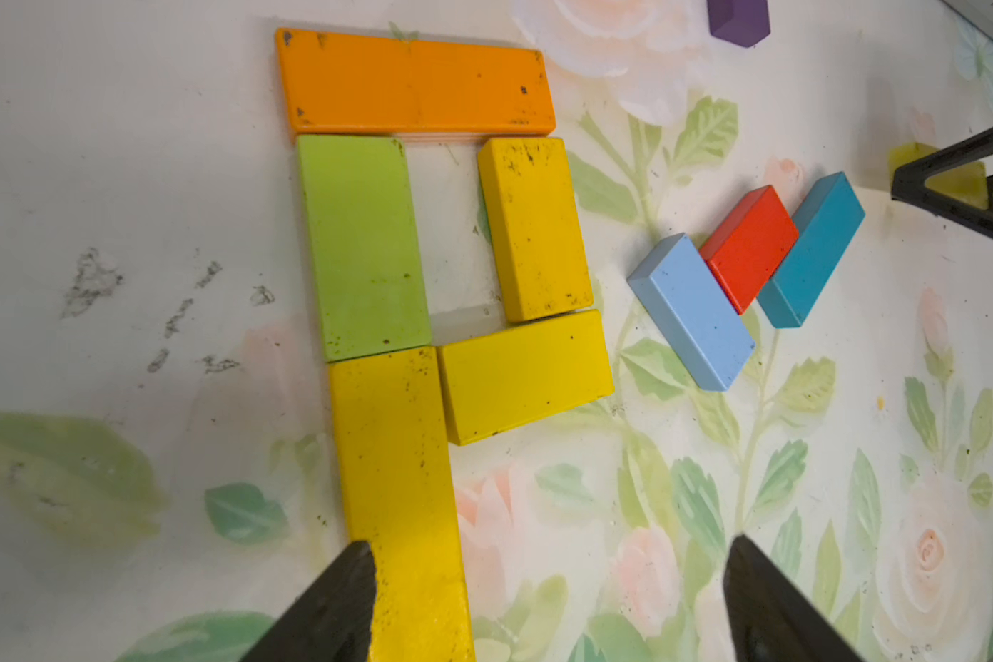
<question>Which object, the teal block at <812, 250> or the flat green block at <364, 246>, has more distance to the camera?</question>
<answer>The teal block.</answer>
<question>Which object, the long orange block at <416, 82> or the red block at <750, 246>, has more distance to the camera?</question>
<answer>The red block.</answer>
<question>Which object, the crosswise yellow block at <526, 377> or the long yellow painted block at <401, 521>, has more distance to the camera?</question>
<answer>The crosswise yellow block.</answer>
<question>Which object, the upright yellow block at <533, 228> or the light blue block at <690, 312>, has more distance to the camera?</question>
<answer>The light blue block.</answer>
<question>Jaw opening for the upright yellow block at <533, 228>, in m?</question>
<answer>About 0.03 m.</answer>
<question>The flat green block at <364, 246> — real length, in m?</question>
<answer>About 0.06 m.</answer>
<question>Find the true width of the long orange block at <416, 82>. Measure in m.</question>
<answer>About 0.03 m.</answer>
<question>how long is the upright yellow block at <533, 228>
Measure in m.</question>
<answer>About 0.06 m.</answer>
